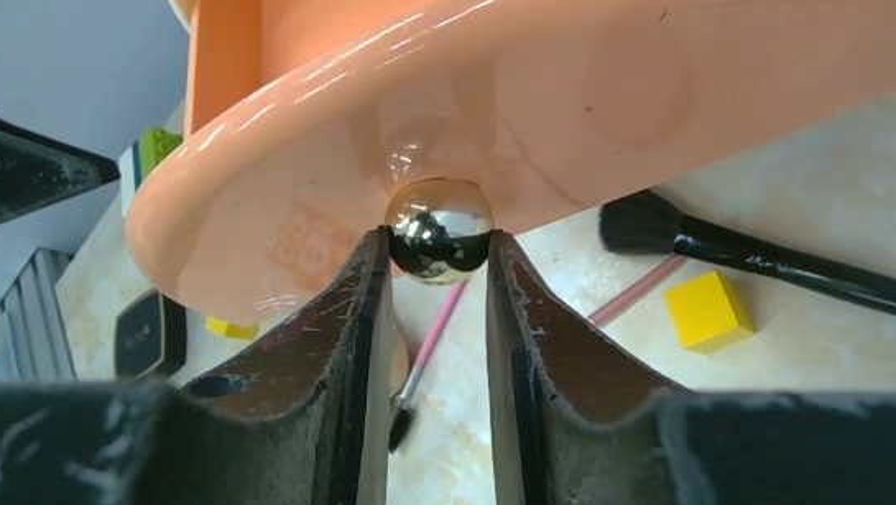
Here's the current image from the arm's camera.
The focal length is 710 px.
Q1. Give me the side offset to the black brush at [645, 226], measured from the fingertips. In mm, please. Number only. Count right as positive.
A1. 87

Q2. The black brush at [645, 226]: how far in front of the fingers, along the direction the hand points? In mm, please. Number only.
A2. 103

